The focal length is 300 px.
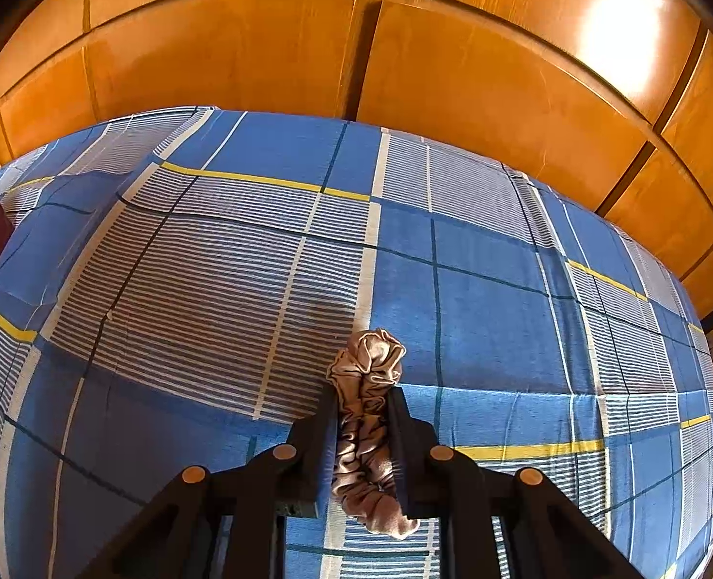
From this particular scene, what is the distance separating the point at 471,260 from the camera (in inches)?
7.28

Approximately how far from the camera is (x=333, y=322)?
0.462ft

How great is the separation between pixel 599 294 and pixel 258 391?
0.28m

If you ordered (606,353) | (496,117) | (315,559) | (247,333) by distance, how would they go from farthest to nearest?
(496,117) > (606,353) > (247,333) > (315,559)

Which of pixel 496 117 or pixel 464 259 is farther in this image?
pixel 496 117

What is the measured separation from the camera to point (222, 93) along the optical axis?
0.27m

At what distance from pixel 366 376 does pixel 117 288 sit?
0.14 meters

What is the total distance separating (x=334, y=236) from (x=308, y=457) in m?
0.13

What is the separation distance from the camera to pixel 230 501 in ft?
0.19

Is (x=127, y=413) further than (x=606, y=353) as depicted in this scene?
No

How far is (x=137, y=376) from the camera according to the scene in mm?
104

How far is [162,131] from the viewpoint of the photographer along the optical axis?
0.733 ft

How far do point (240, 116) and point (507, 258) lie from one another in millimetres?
263

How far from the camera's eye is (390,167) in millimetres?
226

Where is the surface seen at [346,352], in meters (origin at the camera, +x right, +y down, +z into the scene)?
(-0.004, 0.025, 0.116)

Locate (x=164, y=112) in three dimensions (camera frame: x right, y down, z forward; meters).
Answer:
(-0.215, -0.205, 0.240)

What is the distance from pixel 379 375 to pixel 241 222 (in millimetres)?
121

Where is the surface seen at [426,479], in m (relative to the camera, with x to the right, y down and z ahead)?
(0.019, 0.051, 0.067)

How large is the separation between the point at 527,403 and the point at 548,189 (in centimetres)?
27.4

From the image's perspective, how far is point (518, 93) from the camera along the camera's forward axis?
0.24 m

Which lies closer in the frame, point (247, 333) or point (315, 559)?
point (315, 559)

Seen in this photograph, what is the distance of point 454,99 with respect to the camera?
26.4 cm

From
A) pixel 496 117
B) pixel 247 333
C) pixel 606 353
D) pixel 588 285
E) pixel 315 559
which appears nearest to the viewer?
pixel 315 559
